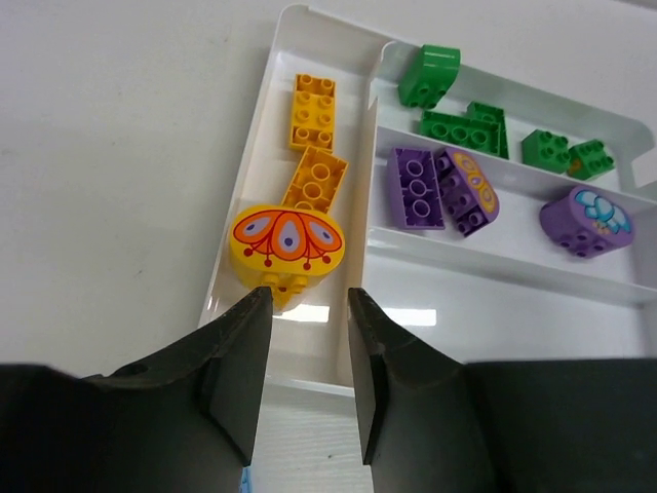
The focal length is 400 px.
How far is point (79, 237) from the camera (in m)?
0.25
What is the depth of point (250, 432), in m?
0.11
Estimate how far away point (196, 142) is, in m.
0.28
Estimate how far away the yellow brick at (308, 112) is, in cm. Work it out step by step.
Actual span ≈ 3.2 cm
Edge pixels: (291, 111), (334, 114)
Span in the image = sqrt((334 - 291)^2 + (114 - 111)^2) = 43 px
Depth = focal length * actual span / span in the image = 400 * 3.2 / 43 = 29.8 cm
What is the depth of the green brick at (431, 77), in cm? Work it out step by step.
Actual span ≈ 3.4 cm
Edge pixels: (411, 65), (448, 87)
Span in the image = sqrt((448 - 411)^2 + (87 - 65)^2) = 43 px
Depth = focal length * actual span / span in the image = 400 * 3.4 / 43 = 31.6 cm
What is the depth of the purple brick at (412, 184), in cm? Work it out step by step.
Actual span ≈ 6.1 cm
Edge pixels: (407, 149), (419, 229)
Span in the image = sqrt((419 - 407)^2 + (229 - 149)^2) = 81 px
Depth = focal length * actual span / span in the image = 400 * 6.1 / 81 = 30.1 cm
